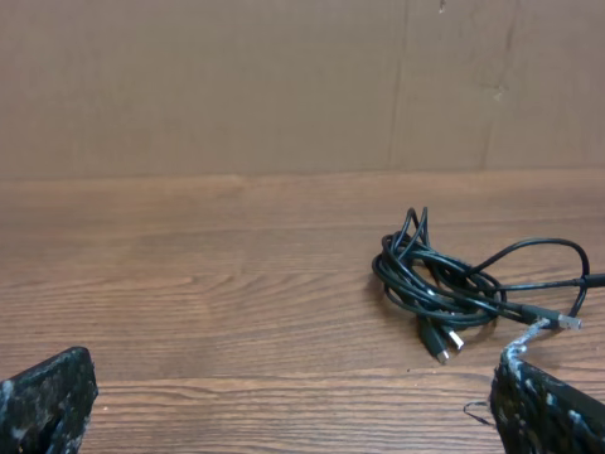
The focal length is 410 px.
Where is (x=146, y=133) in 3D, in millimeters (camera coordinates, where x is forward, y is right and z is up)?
(582, -223, 134)

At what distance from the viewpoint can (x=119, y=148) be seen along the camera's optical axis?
23.28 inches

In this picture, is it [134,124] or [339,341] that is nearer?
[339,341]

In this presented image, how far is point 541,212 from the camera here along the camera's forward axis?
50.8 centimetres

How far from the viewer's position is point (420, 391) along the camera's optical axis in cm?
28.7

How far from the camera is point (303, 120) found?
0.585 m

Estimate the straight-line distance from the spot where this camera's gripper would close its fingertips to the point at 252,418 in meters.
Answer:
0.200

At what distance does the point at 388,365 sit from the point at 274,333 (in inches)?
3.69

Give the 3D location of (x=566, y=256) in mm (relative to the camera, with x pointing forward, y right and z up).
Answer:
(426, 275, -31)

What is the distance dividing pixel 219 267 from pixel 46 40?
1.279 feet

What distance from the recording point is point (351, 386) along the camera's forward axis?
291 mm

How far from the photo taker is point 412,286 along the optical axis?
334 millimetres

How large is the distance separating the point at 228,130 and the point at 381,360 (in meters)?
0.401

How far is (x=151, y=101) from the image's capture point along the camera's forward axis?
1.846ft

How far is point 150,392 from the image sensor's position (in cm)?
28.6

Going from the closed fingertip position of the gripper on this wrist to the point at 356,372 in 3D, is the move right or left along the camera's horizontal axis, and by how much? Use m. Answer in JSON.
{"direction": "right", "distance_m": 0.041}

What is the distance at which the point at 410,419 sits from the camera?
0.880ft

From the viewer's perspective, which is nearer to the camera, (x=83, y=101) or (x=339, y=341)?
(x=339, y=341)

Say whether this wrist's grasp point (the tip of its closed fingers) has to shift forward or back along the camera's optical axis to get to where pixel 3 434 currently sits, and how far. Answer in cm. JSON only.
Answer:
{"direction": "back", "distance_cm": 2.9}

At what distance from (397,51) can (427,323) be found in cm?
38.4

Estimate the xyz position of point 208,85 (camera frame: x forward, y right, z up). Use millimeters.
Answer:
(556, -128, 193)

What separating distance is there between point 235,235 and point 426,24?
1.207 feet

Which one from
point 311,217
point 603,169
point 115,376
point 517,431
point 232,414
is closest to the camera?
point 517,431

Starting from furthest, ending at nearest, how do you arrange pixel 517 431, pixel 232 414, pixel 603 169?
pixel 603 169 > pixel 232 414 > pixel 517 431

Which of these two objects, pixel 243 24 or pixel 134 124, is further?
pixel 134 124

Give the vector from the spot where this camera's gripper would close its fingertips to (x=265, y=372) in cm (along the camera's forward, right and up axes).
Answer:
(20.7, -2.6, -7.4)

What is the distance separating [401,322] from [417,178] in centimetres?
30.5
